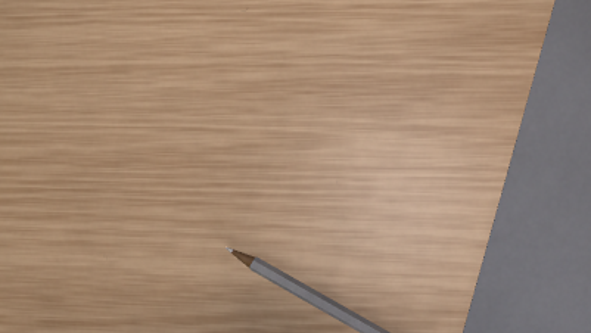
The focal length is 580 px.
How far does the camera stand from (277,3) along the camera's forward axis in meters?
0.30

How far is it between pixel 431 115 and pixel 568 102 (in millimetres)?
66

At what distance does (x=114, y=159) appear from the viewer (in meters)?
0.31

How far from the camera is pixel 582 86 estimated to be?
0.908 feet

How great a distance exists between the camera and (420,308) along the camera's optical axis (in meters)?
0.28

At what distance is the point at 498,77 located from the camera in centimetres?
28.3

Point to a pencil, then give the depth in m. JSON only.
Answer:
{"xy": [357, 321], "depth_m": 0.276}

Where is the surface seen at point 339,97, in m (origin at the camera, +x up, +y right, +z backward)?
(0.035, 0.023, -0.293)

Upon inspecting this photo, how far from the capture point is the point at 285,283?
282mm

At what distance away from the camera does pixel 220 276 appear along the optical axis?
0.963 ft

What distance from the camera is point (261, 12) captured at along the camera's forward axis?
30.1 centimetres

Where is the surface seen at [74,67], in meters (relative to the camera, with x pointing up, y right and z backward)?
(0.054, -0.119, -0.313)
